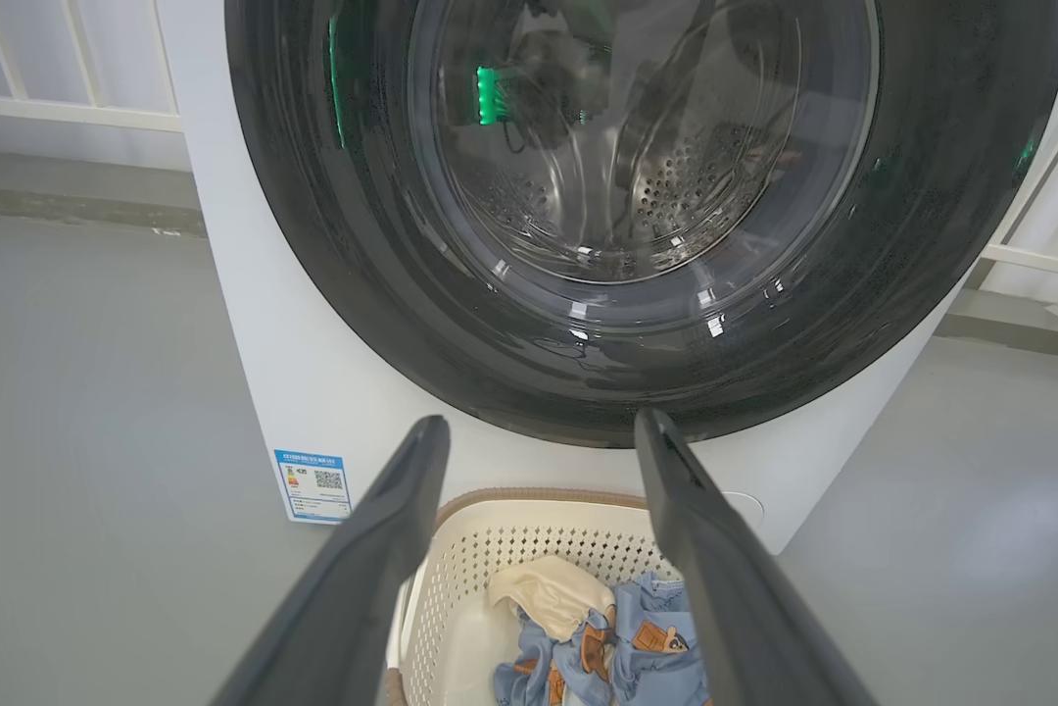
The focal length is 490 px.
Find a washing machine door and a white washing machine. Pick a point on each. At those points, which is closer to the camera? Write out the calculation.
Washing machine door: at (343, 295), depth ~ 32.6 cm
White washing machine: at (310, 379), depth ~ 40.1 cm
Comparison: 32.6 < 40.1
Answer: washing machine door
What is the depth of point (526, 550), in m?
0.451
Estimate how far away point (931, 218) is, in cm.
28.5
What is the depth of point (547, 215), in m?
0.357
